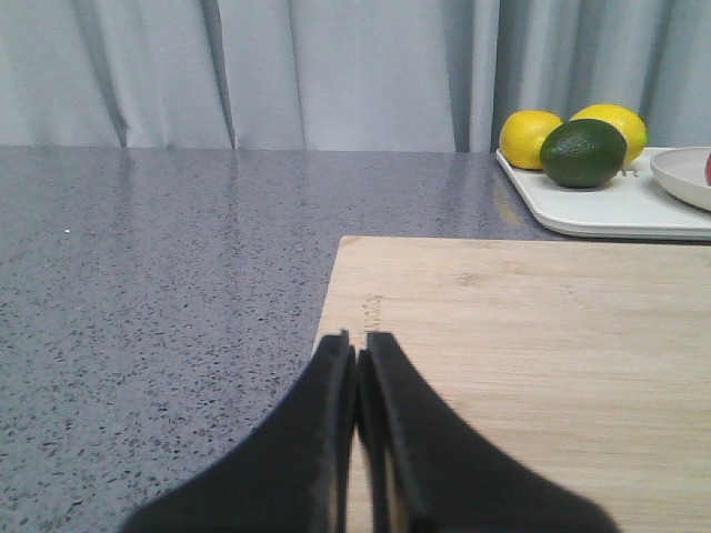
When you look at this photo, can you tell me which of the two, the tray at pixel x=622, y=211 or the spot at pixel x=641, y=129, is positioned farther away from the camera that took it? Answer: the spot at pixel x=641, y=129
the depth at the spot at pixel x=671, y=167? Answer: 54.8 cm
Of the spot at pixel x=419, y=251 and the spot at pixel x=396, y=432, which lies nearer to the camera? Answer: the spot at pixel x=396, y=432
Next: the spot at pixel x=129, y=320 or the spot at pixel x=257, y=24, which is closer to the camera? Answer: the spot at pixel x=129, y=320
